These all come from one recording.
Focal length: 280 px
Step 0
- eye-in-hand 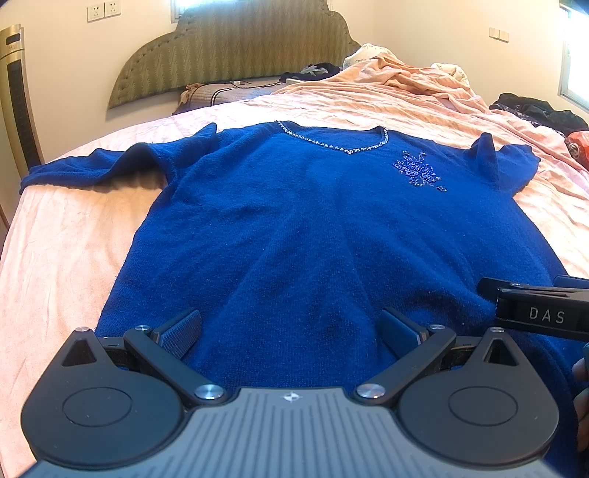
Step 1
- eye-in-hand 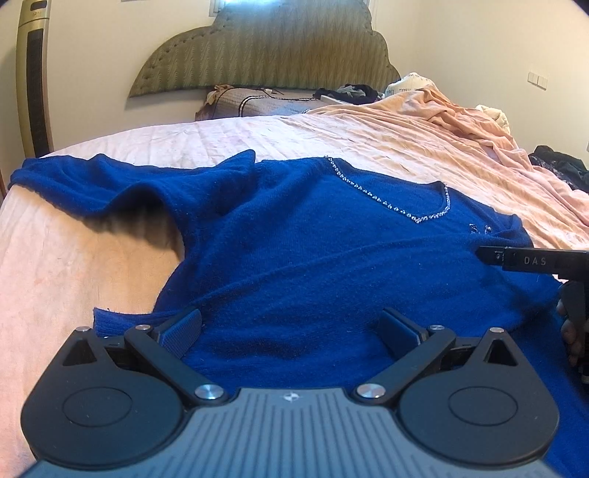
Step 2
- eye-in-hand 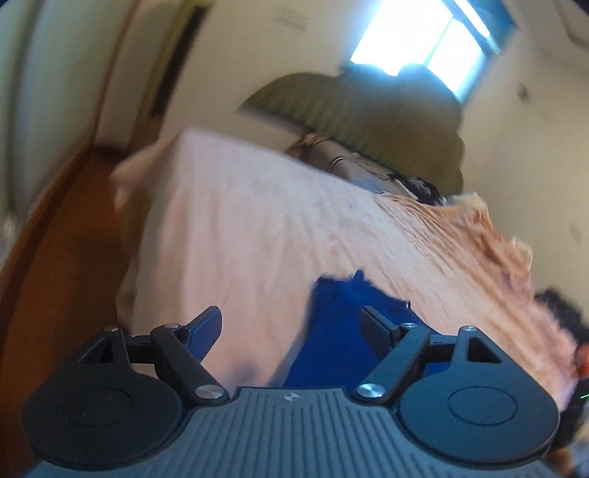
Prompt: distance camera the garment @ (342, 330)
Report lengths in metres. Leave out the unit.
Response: 0.257

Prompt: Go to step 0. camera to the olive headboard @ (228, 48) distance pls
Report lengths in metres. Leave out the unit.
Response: 1.225

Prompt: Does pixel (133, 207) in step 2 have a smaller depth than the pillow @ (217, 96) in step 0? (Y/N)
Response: Y

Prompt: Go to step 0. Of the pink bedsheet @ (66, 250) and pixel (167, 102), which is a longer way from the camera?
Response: pixel (167, 102)

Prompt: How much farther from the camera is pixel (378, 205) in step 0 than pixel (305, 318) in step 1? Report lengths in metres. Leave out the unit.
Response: 0.085

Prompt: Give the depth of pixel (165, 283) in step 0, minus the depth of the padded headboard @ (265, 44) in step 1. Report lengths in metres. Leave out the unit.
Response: -1.007

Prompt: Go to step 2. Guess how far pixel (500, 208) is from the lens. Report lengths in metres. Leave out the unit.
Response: 1.966

